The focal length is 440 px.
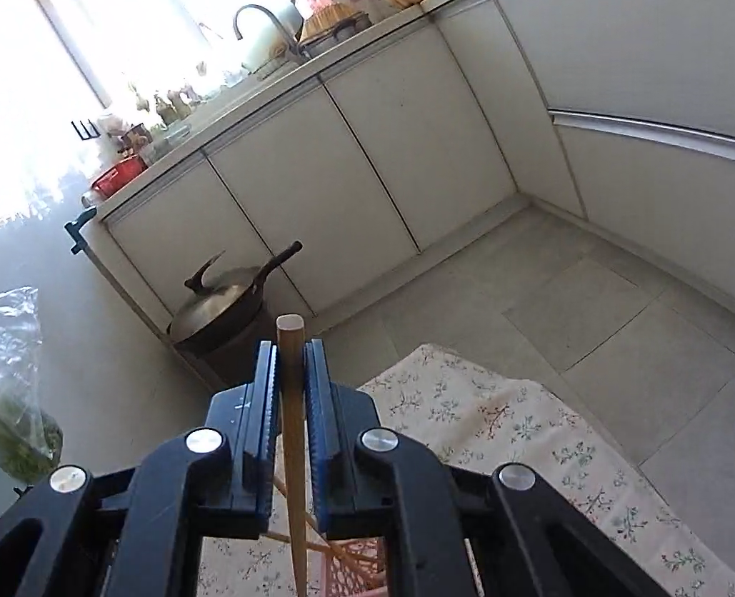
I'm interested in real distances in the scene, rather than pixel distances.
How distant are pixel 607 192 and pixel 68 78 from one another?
1955 millimetres

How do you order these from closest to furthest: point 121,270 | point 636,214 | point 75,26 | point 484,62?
point 636,214, point 484,62, point 121,270, point 75,26

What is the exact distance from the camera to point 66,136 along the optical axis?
1.16 m

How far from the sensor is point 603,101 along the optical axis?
0.70m

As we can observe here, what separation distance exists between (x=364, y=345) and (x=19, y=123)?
1.25m

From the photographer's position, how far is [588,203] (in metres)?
1.01

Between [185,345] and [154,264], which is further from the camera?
[154,264]

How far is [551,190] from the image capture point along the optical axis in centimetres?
116.8

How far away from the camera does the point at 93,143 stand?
1351 millimetres

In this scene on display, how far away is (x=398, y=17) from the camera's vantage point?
1.08 m

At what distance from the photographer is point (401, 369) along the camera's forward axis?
2.390 ft

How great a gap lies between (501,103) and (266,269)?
791 mm

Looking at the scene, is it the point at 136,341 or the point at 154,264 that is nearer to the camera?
the point at 136,341

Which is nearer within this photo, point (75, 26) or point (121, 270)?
point (121, 270)

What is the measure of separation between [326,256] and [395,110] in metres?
0.49

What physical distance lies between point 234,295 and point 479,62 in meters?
0.91

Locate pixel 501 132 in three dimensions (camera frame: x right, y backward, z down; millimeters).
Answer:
(428, -1250, -494)

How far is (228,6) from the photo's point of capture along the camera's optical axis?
1499 millimetres

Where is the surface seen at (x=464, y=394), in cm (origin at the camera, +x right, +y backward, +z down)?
(14.1, -61.1, 13.8)

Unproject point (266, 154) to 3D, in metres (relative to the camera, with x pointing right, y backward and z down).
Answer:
(-0.286, -1.191, -0.412)

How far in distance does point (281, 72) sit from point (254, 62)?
148 mm

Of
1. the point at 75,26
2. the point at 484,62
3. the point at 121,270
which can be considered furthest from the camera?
the point at 75,26

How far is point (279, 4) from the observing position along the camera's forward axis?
4.580 feet
